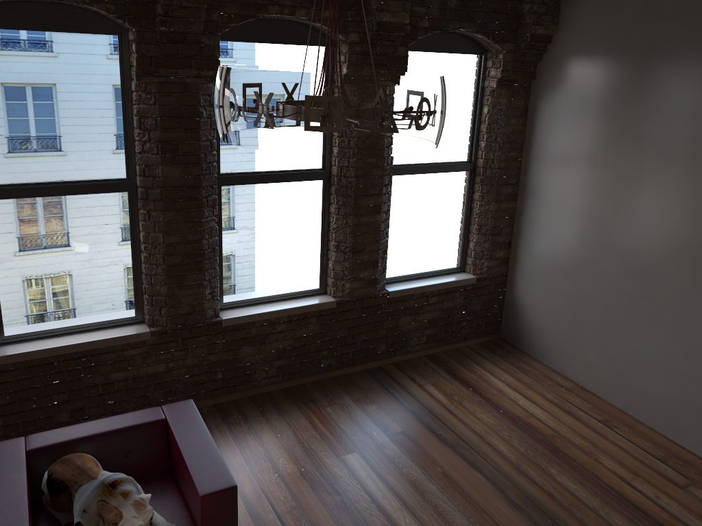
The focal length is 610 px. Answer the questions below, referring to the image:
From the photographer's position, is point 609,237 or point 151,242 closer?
point 151,242

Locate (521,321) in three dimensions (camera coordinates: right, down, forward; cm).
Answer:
(161, 82, 573)

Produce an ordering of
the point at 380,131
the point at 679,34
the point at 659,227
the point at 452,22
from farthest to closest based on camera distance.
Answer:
the point at 452,22 > the point at 659,227 > the point at 679,34 > the point at 380,131

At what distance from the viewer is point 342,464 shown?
404 centimetres

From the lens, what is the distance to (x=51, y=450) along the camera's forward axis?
3.15m

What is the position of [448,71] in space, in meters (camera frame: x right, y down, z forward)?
(0.82, -1.38, 5.12)

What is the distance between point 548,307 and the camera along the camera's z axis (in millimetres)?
5419

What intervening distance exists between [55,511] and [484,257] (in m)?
3.97

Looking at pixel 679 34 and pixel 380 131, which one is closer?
pixel 380 131

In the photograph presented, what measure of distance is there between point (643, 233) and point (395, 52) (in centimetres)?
228

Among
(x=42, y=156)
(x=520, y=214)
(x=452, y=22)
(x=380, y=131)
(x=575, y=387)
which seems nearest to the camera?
(x=380, y=131)

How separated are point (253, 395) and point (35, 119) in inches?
99.5

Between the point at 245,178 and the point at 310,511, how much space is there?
7.54 feet

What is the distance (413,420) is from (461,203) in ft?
6.65

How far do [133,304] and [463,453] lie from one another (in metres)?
2.55

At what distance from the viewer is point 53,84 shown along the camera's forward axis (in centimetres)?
374

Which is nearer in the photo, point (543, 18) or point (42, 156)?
point (42, 156)

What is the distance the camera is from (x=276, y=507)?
11.9 feet

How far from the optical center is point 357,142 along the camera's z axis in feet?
5.90

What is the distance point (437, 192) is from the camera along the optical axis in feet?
17.6

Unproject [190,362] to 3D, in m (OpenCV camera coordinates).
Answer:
(-1.19, 0.94, 4.48)

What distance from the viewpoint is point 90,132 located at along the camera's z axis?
12.9 feet

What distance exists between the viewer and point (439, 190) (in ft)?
17.6
